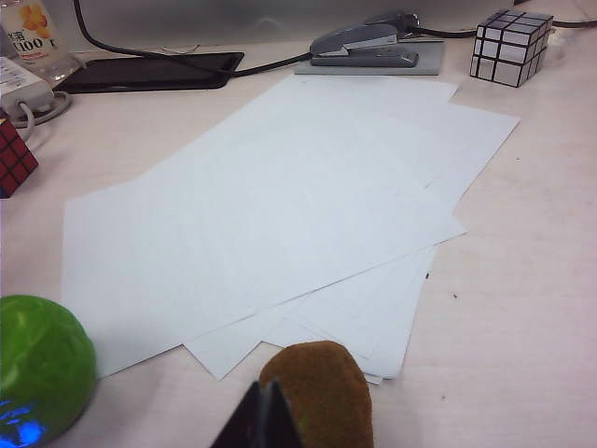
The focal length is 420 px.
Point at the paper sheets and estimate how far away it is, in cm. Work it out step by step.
Location: (281, 215)
Endpoints: (63, 222), (465, 232)
Span in pixels = √((465 - 63)² + (232 - 222)²) = 402 px
True span ≈ 34.5 cm
Depth = focal length · true span / span in pixels = 420 · 34.5 / 402 = 36.0 cm
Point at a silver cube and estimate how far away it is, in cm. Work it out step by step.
Location: (512, 45)
Endpoints: (474, 39), (545, 54)
Span in pixels = √((545 - 474)² + (54 - 39)²) = 73 px
True span ≈ 7.9 cm
Depth = focal length · true span / span in pixels = 420 · 7.9 / 73 = 45.5 cm
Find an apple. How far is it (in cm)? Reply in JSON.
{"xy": [37, 365], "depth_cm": 20.9}
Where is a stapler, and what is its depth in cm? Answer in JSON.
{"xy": [368, 45], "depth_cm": 52.3}
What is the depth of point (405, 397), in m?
0.235
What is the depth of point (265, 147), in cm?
43.8
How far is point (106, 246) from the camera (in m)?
0.355
